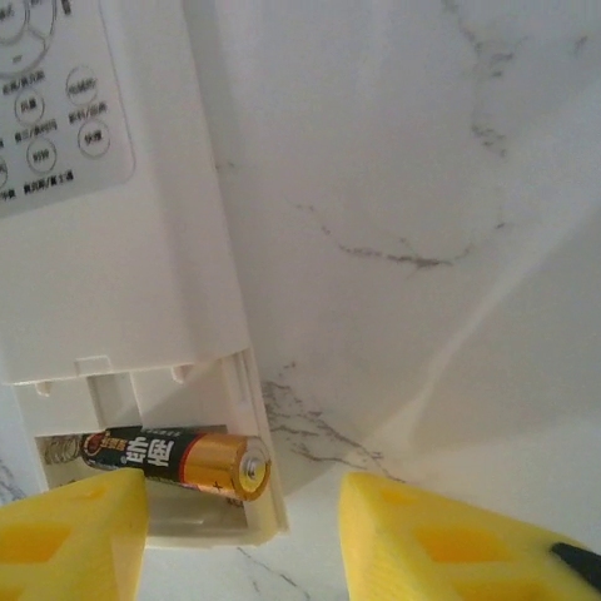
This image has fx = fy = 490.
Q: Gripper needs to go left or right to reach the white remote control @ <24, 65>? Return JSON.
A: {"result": "left"}
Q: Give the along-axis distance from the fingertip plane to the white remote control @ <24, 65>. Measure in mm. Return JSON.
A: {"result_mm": 23}
